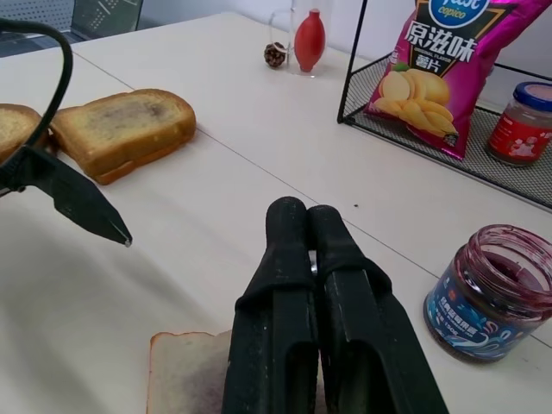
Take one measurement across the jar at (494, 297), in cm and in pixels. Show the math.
True size ≈ 9.3 cm
Edges: (455, 355), (537, 236)
Size in the image = sqrt((537 - 455)^2 + (355 - 236)^2) = 145 px
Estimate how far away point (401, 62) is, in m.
0.370
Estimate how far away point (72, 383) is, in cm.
19.3
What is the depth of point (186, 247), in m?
0.273
